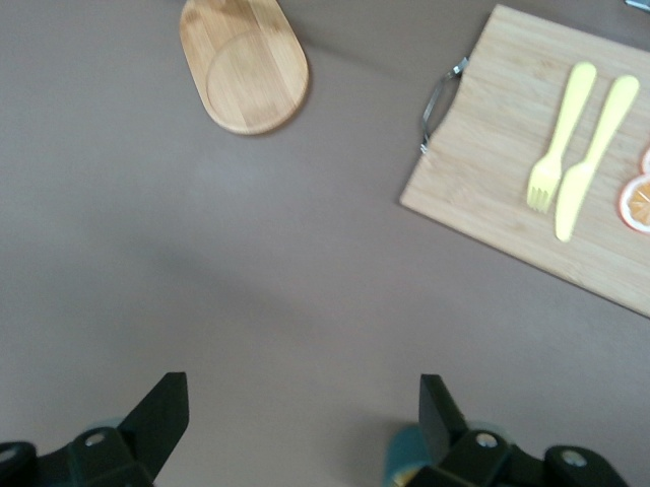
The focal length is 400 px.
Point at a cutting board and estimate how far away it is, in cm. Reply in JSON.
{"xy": [468, 183], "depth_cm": 41.1}
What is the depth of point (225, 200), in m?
0.478
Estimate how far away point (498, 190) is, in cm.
40.5
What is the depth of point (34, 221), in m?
0.526
